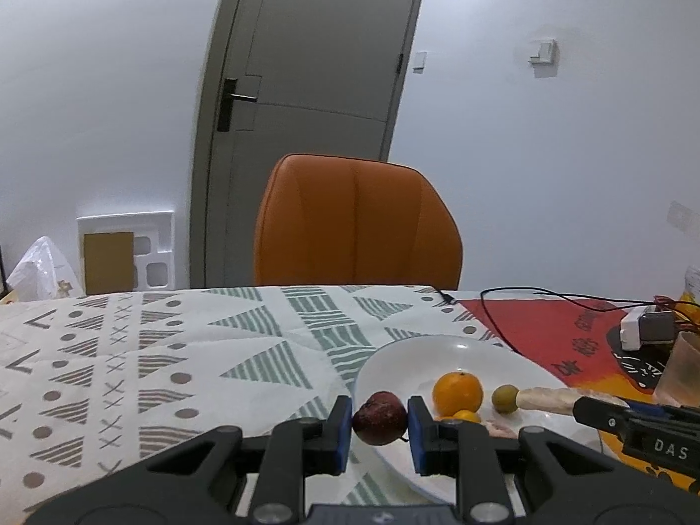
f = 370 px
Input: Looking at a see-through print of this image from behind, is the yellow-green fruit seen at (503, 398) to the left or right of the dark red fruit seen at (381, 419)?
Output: left
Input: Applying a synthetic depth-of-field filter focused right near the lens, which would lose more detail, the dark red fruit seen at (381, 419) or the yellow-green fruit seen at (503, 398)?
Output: the yellow-green fruit
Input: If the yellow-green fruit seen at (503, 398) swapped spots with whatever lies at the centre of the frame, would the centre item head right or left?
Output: right
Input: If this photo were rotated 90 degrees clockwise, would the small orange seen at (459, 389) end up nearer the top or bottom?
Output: bottom
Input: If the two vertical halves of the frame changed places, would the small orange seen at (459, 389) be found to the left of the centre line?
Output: yes
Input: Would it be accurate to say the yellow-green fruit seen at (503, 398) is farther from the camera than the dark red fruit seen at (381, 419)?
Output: yes
